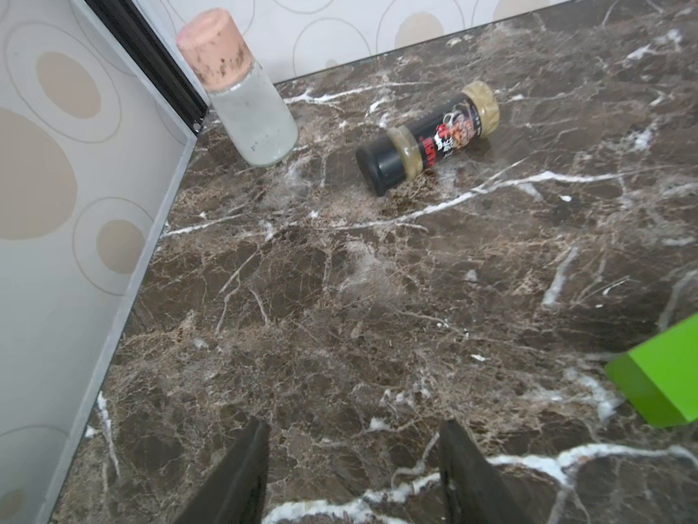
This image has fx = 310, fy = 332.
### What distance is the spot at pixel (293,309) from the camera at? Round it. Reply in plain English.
The picture puts the spot at pixel (293,309) at a depth of 0.24 metres.

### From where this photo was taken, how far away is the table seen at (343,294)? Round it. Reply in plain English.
From the lens, the table seen at (343,294) is about 0.23 metres away.

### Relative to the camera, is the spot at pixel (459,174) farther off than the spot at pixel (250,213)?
No

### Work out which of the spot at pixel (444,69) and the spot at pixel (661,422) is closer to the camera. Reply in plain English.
When the spot at pixel (444,69) and the spot at pixel (661,422) are compared by distance to the camera, the closer is the spot at pixel (661,422).

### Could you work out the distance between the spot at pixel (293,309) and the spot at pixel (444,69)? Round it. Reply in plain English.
The actual distance between the spot at pixel (293,309) and the spot at pixel (444,69) is close to 0.26 metres.

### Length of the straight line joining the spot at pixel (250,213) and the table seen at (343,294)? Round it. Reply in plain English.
The distance separating the spot at pixel (250,213) and the table seen at (343,294) is roughly 0.13 metres.

